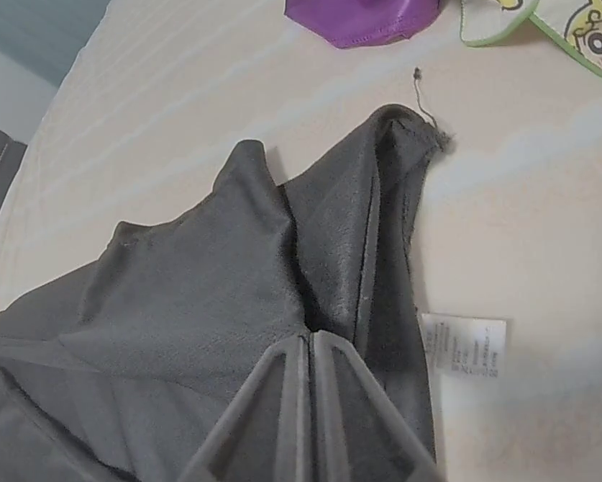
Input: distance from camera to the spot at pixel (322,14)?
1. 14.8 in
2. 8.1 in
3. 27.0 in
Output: 2
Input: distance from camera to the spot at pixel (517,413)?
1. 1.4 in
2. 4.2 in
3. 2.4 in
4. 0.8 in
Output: 2
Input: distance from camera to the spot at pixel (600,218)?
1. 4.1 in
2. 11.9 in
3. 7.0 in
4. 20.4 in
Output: 1
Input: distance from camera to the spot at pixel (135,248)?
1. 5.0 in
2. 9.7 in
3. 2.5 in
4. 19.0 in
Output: 2
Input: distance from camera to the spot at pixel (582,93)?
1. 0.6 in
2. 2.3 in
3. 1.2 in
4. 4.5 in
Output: 4
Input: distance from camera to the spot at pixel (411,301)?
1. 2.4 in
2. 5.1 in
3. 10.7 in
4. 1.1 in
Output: 2
